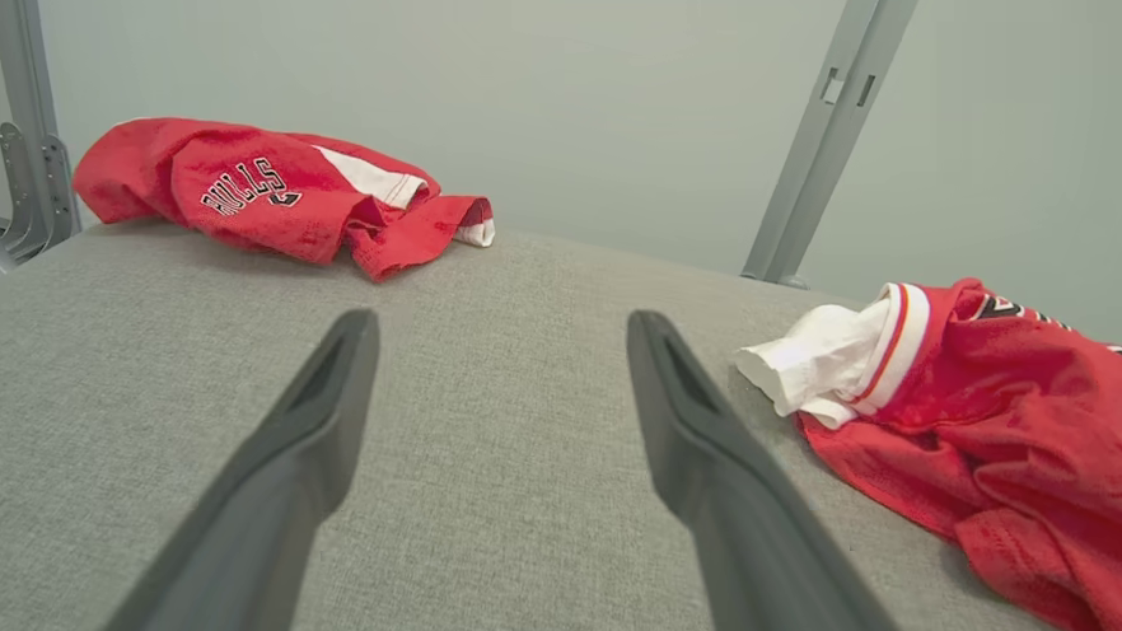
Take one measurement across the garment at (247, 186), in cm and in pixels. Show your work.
True span ~ 27.8 cm
Endpoints: (88, 152), (491, 239)
Span in pixels = sqrt((491 - 88)**2 + (239 - 152)**2) = 412 px
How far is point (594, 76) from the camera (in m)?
0.652
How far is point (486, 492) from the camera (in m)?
0.255
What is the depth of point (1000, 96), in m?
0.606
